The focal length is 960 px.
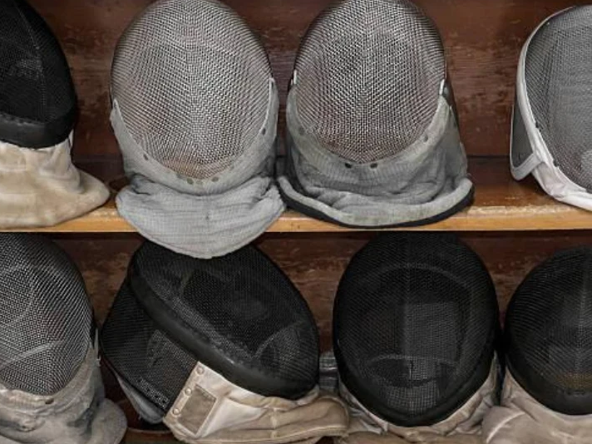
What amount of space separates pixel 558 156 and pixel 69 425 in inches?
36.7

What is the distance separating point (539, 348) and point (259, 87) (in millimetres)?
647

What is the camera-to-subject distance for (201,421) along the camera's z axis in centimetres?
166

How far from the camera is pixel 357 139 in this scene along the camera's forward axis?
1.45m

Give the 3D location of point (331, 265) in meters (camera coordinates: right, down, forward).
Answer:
(0.08, 0.09, 2.04)

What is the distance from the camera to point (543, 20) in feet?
5.72

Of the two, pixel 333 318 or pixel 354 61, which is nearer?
pixel 354 61

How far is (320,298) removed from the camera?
209 cm

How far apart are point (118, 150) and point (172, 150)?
0.50 meters

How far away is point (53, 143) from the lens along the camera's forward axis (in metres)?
1.48

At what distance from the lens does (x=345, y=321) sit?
1711 mm

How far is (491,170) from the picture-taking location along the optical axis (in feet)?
5.79

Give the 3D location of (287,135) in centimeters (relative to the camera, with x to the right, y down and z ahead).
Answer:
(-1, -14, 157)

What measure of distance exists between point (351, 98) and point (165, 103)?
28 centimetres

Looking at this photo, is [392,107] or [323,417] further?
[323,417]

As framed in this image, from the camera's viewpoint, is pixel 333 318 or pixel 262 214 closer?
pixel 262 214

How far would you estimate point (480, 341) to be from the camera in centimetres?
167

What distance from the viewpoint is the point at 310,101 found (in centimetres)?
147

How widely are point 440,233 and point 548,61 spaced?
0.38 m

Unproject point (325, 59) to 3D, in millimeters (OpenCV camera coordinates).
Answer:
(45, -248, 1464)

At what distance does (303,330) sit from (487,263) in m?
0.53
